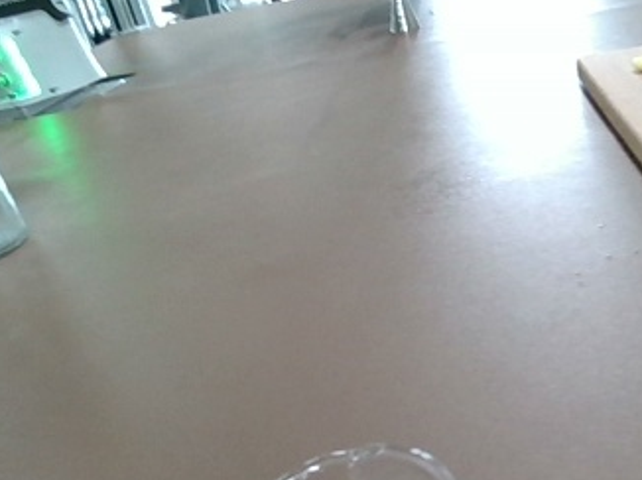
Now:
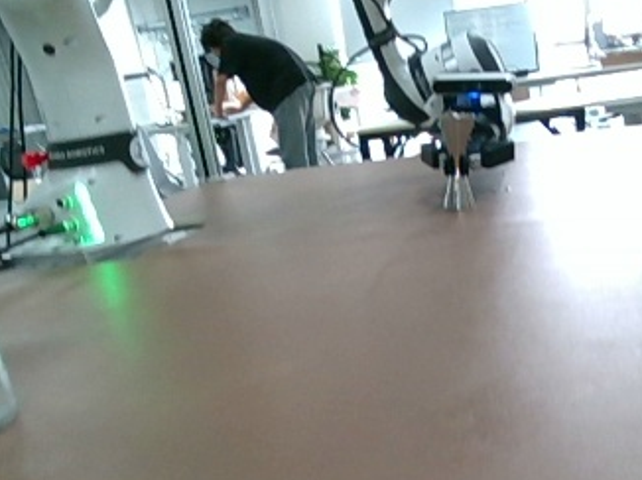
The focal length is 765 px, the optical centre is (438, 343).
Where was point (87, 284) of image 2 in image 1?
[35, 135]
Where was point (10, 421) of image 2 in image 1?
[24, 238]
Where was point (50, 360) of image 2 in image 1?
[34, 194]
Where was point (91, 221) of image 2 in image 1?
[23, 74]
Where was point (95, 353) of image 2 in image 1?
[76, 183]
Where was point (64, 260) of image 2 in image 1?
[2, 117]
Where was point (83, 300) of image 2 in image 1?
[37, 148]
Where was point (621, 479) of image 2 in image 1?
[561, 206]
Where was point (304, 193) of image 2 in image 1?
[231, 33]
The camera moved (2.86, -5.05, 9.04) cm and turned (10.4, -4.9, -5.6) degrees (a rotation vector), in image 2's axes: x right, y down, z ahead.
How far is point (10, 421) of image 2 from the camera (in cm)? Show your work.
Same point in image 1: (24, 238)
Lens distortion: small
Without the rotation = (24, 238) rotated by (-10.4, 4.9, 5.6) degrees = (114, 344)
Parallax in x = 114 - 10 = 104 px
Pixels from centre = 114 - 438 = -324 px
Depth = (focal length × move right - pixels from centre × move ahead) / parallax = (765 × 2.86 - (-324) × 9.04) / 104 = (2187.9 - (-2928.96)) / 104 = 5116.86 / 104 = 49.2 cm
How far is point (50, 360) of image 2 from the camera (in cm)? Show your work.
Same point in image 1: (34, 194)
Lens distortion: small
Without the rotation = (34, 194) rotated by (-10.4, 4.9, 5.6) degrees = (131, 304)
Parallax in x = 131 - 50 = 81 px
Pixels from centre = 131 - 438 = -307 px
Depth = (focal length × move right - pixels from centre × move ahead) / parallax = (765 × 2.86 - (-307) × 9.04) / 81 = (2187.9 - (-2775.28)) / 81 = 4963.18 / 81 = 61.3 cm
